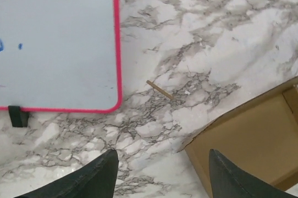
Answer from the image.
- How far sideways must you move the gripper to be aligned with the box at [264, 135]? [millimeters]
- Right by 155 millimeters.
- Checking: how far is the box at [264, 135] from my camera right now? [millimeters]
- About 388 millimeters.
